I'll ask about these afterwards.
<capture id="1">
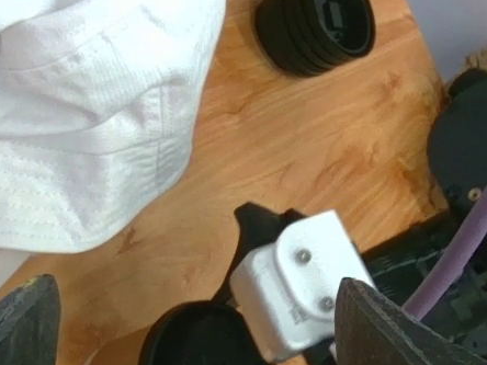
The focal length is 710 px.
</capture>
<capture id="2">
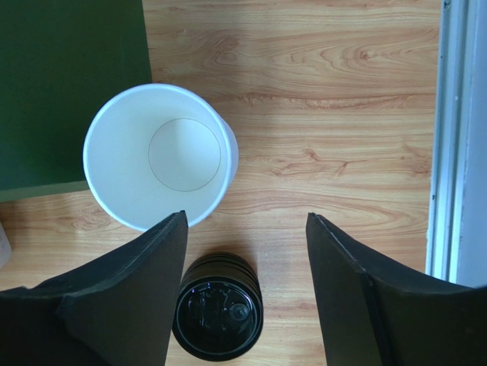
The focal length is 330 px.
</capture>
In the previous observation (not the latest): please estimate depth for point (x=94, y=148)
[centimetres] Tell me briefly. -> The camera is separated from point (x=94, y=148) by 29.8 cm.
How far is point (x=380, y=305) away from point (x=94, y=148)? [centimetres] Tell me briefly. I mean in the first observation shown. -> The direct distance between point (x=380, y=305) and point (x=94, y=148) works out to 19.6 cm.
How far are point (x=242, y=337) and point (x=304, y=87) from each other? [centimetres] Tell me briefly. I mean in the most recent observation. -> The straight-line distance between point (x=242, y=337) and point (x=304, y=87) is 27.4 cm.
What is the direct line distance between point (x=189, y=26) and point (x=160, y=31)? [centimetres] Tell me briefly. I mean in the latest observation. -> The segment joining point (x=189, y=26) and point (x=160, y=31) has a length of 3.3 cm.
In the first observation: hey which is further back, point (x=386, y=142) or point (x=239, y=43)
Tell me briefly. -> Out of point (x=386, y=142) and point (x=239, y=43), the one further from the camera is point (x=386, y=142).
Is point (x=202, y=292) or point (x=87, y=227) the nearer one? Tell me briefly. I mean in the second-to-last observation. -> Between point (x=202, y=292) and point (x=87, y=227), the one that comes first in depth is point (x=87, y=227).
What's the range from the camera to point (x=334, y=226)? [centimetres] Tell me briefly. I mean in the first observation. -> Point (x=334, y=226) appears at a camera distance of 28.1 cm.
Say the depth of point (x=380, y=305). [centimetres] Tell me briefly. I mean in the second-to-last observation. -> The camera sees point (x=380, y=305) at a depth of 12.6 cm.
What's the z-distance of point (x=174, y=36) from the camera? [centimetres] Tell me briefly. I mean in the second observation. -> The z-distance from the camera to point (x=174, y=36) is 36.3 cm.
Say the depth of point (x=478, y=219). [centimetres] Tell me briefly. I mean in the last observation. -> Along the camera's viewing axis, point (x=478, y=219) is 39.0 cm out.
